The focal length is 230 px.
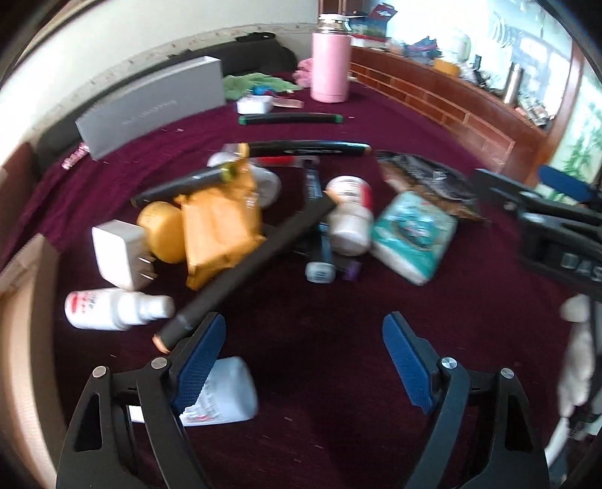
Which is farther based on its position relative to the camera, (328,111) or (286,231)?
(328,111)

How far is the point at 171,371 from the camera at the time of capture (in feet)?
0.20

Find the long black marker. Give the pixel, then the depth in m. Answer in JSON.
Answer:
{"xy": [245, 271], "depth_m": 0.123}

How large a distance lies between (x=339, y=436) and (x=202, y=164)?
28.3 centimetres

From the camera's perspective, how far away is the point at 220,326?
101 millimetres

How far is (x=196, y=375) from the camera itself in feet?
0.23

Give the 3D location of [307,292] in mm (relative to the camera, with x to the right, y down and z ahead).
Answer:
(4, 25, 150)

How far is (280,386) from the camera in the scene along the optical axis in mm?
115

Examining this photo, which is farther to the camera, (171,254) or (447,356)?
(171,254)

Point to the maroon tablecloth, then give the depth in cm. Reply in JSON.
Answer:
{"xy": [301, 433], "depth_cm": 9.9}

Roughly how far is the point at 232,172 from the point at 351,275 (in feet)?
0.34

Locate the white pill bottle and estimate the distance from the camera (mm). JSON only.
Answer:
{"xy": [226, 391], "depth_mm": 88}

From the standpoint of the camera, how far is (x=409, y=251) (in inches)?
5.73

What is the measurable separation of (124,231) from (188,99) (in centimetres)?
32.5

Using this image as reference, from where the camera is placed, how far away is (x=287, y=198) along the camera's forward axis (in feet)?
0.66

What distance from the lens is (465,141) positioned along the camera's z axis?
64.1cm

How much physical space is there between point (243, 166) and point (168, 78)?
1.013ft

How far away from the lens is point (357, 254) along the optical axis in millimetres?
156

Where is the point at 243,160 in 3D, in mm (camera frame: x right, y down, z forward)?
(-42, -68, 154)

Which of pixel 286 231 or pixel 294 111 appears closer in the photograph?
pixel 286 231

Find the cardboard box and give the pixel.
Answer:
[23,301]
